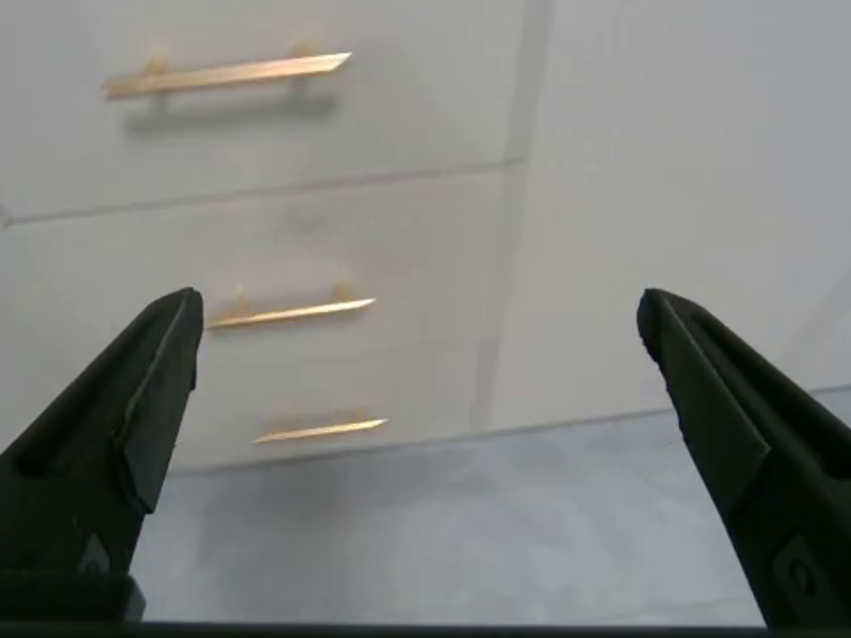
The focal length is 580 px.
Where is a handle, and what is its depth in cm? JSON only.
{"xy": [162, 80], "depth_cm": 35.9}
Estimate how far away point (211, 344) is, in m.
0.571
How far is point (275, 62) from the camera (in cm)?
35.7
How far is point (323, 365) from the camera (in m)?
0.616
